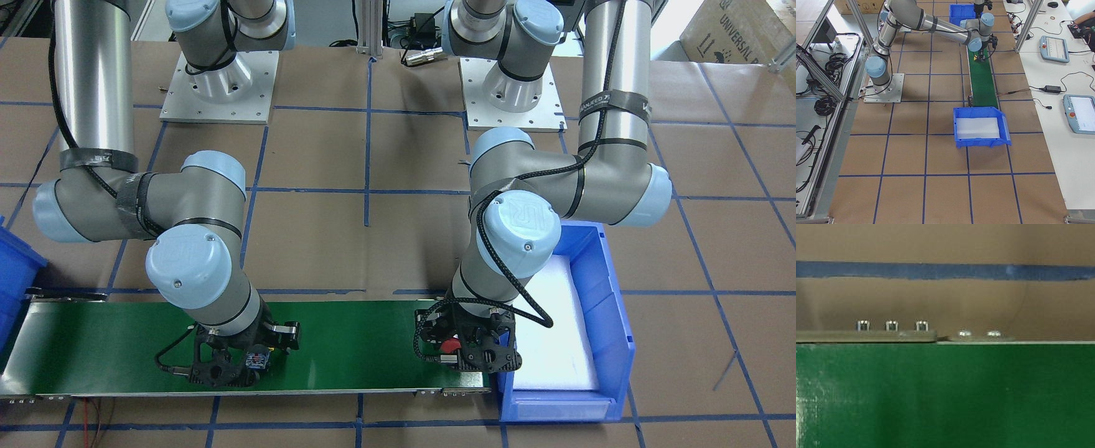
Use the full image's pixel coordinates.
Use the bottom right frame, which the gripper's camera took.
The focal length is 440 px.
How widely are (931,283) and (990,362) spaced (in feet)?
0.29

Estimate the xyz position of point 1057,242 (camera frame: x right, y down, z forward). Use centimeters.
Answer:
(7.0, -5.8, 29.5)

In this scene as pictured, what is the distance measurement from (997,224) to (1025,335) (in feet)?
0.23

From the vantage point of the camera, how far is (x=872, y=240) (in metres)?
0.28

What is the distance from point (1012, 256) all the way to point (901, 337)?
0.12m

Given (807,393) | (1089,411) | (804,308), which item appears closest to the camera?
(807,393)

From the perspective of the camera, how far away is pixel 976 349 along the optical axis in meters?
0.21

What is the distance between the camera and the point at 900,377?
0.20 m

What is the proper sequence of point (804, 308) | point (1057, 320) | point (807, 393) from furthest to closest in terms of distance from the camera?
point (1057, 320), point (804, 308), point (807, 393)

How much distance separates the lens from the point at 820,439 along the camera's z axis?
0.20 m

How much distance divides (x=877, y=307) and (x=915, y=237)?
0.05 m

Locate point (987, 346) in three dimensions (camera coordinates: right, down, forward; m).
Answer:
(0.020, 0.005, 0.212)

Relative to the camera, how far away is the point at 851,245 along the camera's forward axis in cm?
27.4

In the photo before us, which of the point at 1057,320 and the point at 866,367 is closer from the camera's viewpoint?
the point at 866,367

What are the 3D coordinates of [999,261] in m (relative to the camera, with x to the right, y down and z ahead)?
(0.033, -0.046, 0.289)

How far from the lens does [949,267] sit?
283 millimetres

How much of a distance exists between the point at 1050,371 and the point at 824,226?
0.16 m

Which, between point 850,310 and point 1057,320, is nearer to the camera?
point 850,310

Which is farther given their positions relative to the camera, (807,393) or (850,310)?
(850,310)

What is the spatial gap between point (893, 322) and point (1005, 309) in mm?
72

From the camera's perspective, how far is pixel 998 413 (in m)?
0.21

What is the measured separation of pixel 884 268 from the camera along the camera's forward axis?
277 millimetres

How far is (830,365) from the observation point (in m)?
0.20
